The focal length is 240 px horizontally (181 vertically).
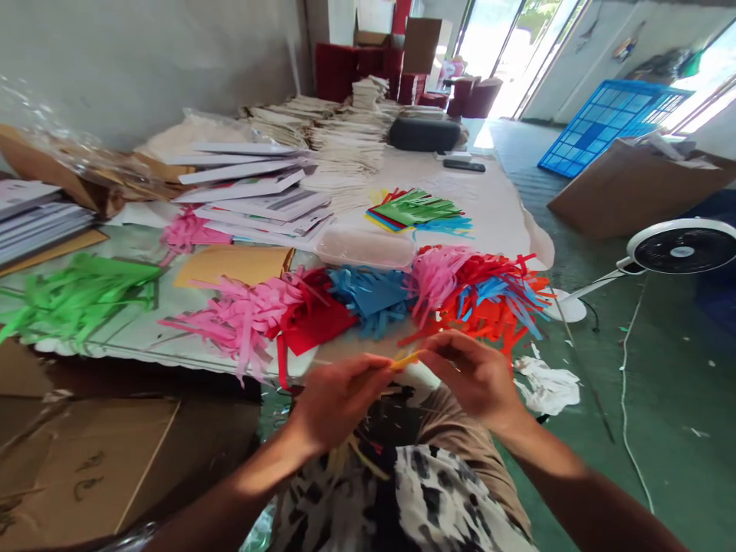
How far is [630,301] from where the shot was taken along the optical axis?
1637 millimetres

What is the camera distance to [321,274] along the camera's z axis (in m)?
0.46

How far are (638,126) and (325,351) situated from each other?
3.87 meters

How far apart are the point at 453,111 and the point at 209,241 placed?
6.697ft

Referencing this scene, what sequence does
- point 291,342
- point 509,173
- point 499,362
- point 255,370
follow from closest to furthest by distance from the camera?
point 499,362 → point 255,370 → point 291,342 → point 509,173

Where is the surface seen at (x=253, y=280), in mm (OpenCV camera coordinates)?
(-208, 12, 437)

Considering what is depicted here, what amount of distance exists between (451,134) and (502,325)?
1079 mm

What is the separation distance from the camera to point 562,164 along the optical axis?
2908 mm

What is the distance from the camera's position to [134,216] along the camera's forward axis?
0.56m

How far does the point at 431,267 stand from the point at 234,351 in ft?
1.19

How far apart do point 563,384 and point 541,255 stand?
370 mm

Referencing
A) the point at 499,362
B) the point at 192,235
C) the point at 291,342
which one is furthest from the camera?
the point at 192,235

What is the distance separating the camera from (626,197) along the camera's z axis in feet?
5.88

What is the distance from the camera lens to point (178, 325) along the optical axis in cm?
39.0

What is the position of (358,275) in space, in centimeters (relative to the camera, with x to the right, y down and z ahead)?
(-1.7, -0.1, 44.1)

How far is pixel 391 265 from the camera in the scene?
450 millimetres

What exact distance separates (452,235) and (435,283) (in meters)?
0.26

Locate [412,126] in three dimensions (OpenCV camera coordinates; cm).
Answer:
(17.9, -80.3, 98.4)

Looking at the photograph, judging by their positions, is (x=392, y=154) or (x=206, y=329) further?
(x=392, y=154)

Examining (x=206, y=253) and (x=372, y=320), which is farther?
(x=206, y=253)

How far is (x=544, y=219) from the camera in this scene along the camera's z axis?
2218 millimetres

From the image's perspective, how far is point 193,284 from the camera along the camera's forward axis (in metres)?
0.42

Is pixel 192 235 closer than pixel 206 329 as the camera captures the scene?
No
